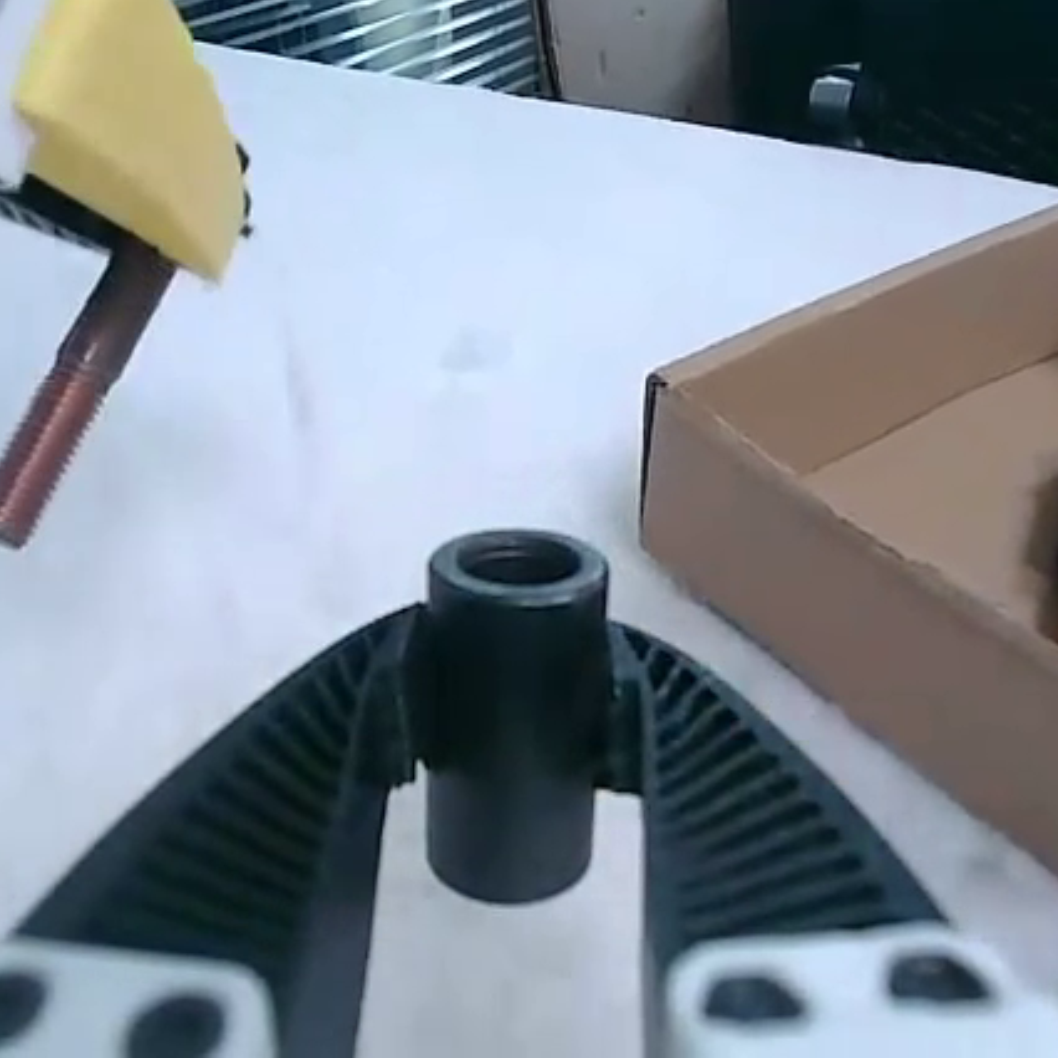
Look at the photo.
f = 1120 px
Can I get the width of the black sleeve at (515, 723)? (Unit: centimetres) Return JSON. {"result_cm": 2.2}
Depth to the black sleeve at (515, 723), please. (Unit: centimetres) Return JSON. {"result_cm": 11.9}
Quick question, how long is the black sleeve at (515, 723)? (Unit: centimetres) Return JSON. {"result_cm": 4.2}
